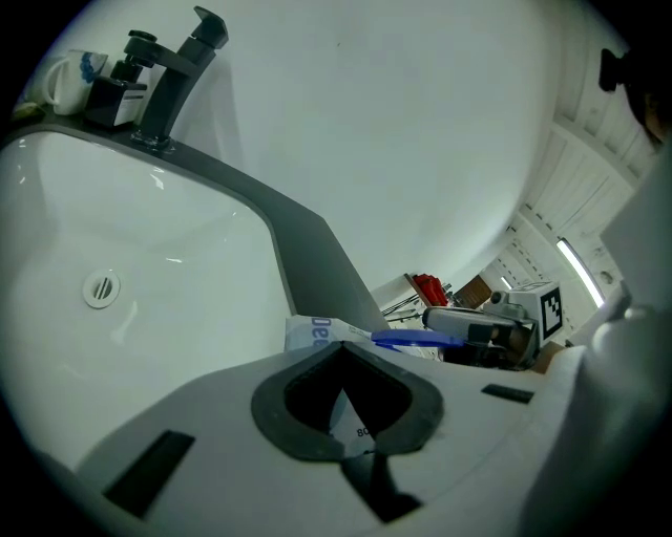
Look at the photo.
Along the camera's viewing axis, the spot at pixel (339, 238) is 53.9 cm out.
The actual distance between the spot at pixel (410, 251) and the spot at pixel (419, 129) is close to 64.6 cm.
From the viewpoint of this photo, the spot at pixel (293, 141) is 25.3 cm away.
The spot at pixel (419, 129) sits 31.6 cm from the camera.
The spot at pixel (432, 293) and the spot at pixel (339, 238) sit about 89.9 cm from each other.
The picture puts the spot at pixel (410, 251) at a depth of 86.4 cm.
